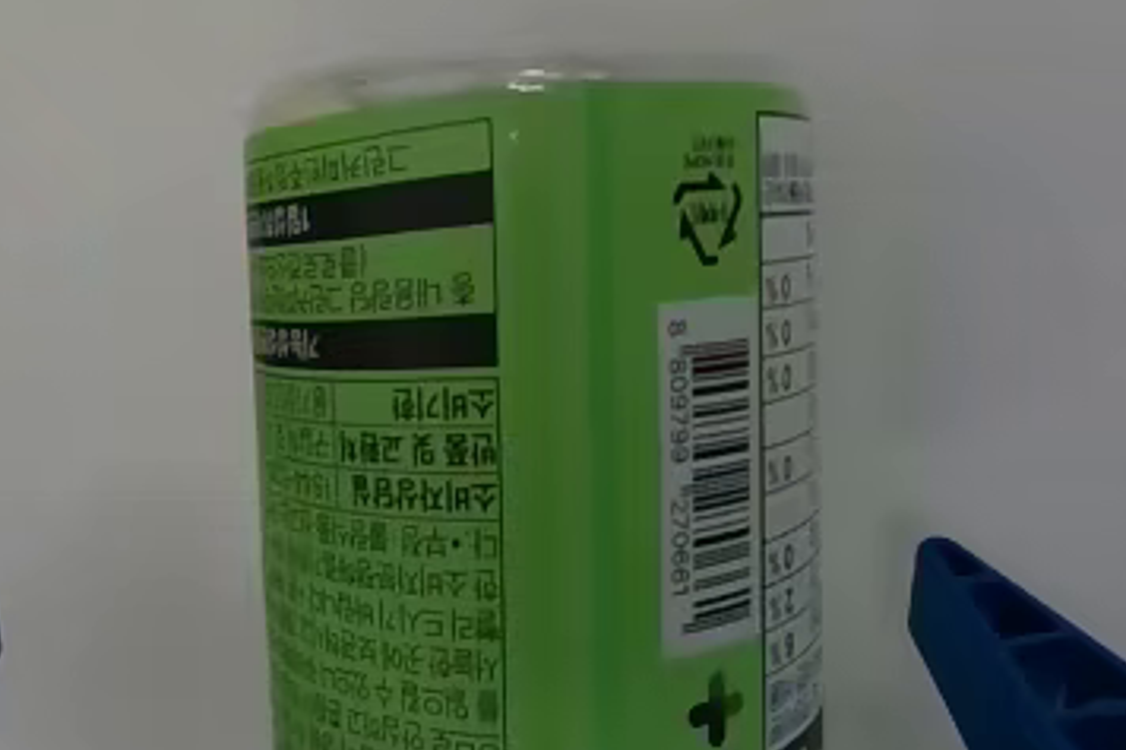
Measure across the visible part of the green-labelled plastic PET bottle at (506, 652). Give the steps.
Actual size: about 5.9 cm
Endpoints: (270, 656), (820, 648)
Size in pixels = sqrt((820 - 270)^2 + (656 - 648)^2) = 550 px
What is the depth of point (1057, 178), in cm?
15.0
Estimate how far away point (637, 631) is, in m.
0.12
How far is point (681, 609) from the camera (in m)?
0.12
